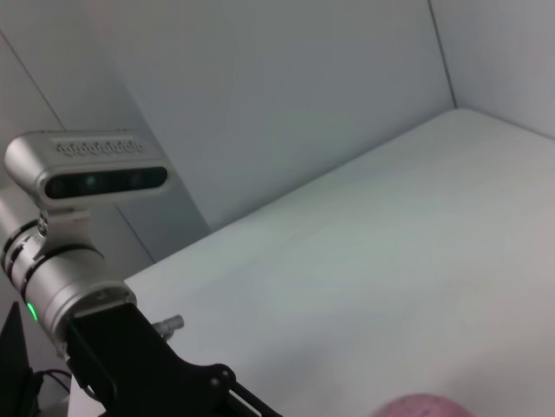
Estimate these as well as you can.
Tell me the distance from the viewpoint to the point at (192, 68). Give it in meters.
Looks like 0.639 m.
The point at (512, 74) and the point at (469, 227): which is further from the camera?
The point at (512, 74).
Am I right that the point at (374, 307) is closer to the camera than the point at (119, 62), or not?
Yes
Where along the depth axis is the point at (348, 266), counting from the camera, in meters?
Depth: 0.538 m.
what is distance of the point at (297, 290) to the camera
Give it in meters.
That's 0.540 m.
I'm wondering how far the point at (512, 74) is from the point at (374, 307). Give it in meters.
Roughly 0.319 m.
